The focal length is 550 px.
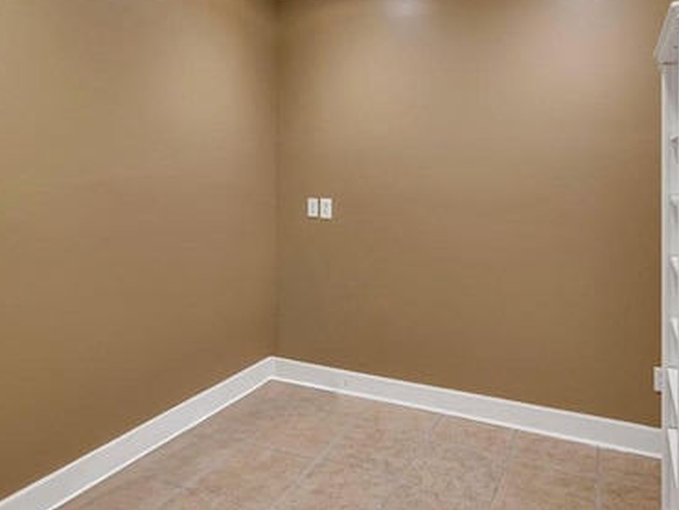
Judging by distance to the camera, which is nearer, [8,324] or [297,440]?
[8,324]

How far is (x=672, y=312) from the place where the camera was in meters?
2.07

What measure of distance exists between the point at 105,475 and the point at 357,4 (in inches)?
110

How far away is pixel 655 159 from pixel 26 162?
9.19 ft

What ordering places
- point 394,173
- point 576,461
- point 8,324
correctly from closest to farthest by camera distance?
point 8,324
point 576,461
point 394,173

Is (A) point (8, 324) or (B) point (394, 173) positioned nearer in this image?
(A) point (8, 324)

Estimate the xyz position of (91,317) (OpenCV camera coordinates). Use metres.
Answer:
(-1.08, 0.26, 2.52)

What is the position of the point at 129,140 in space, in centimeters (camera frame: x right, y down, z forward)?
(-97, -54, 259)

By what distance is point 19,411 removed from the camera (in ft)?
7.48

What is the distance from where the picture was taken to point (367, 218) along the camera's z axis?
3330 millimetres

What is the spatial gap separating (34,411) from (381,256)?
6.13 ft

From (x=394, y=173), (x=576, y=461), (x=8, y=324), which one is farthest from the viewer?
(x=394, y=173)

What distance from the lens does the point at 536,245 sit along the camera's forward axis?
288 centimetres

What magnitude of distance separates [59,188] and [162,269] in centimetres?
68

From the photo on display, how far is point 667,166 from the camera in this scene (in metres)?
2.00

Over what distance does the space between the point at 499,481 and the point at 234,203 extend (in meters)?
2.03

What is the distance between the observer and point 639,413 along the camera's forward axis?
2.74 m

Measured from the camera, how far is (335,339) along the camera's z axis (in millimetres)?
3530

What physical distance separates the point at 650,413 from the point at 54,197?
2927 millimetres

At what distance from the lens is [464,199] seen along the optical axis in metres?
3.03

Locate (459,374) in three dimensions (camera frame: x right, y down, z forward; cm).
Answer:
(69, 67, 317)

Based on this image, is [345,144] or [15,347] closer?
[15,347]

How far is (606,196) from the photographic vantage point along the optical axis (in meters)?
2.69
